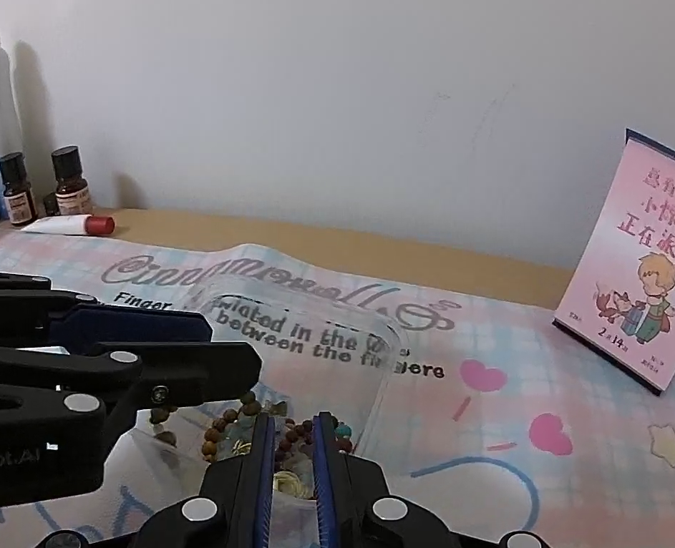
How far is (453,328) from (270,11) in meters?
0.31

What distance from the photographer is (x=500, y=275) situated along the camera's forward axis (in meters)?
0.38

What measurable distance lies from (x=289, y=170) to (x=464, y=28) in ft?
0.70

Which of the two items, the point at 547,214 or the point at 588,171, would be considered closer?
the point at 588,171

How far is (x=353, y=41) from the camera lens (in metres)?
0.35

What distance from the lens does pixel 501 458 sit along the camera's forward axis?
0.21 m

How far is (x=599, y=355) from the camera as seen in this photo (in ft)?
0.94

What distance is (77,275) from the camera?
0.32 m

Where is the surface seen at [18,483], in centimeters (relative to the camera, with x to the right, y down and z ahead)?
(-5.2, 3.3, 5.2)

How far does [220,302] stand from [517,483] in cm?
21.5

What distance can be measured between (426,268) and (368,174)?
10.3 centimetres

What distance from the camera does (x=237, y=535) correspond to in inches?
2.73

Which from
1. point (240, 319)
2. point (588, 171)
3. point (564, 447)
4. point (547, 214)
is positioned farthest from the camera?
point (547, 214)

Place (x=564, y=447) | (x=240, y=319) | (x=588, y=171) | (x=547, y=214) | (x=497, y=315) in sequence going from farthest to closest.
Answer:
(x=547, y=214) > (x=588, y=171) > (x=497, y=315) > (x=240, y=319) > (x=564, y=447)

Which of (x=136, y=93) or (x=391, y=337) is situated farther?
(x=136, y=93)

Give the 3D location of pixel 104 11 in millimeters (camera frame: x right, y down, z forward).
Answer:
(-227, -281, 349)

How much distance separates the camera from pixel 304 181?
0.42m

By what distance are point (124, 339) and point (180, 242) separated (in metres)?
0.26

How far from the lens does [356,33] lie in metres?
0.34

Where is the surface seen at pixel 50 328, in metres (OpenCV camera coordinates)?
(-0.096, 0.016, 0.124)

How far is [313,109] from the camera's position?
383 millimetres

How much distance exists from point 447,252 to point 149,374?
338 mm

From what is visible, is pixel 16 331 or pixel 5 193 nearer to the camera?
pixel 16 331
